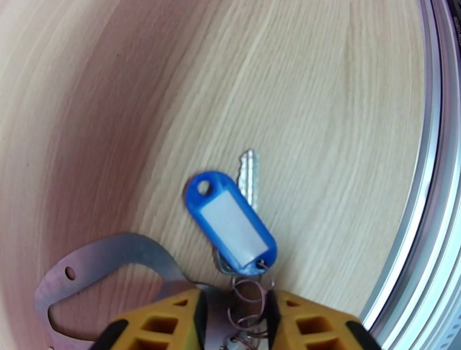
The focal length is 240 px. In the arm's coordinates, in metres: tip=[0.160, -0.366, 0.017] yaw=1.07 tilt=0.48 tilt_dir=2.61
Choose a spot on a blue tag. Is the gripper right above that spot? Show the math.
Blue tag: at (234, 228)
Going straight down, the gripper lands at: (241, 290)
Gap right in the picture ≈ -0.002 m
Gap up in the picture ≈ 0.029 m
Picture right, in the arm's axes = (cos(yaw), sin(yaw)) = (cos(1.07), sin(1.07)) = (0.480, 0.877)
Picture up, in the arm's axes = (-sin(yaw), cos(yaw)) = (-0.877, 0.480)
Move = gap right × picture right + gap up × picture up = -0.002 × (0.480, 0.877) + 0.029 × (-0.877, 0.480) = (-0.026, 0.012) m
New position = tip + move = (0.160, -0.366) + (-0.026, 0.012) = (0.134, -0.354) m
Length of the move = √((-0.026)² + 0.012²) = 0.029 m
Lined up (within 0.02 m)? 0.029 ≥ 0.02, so no
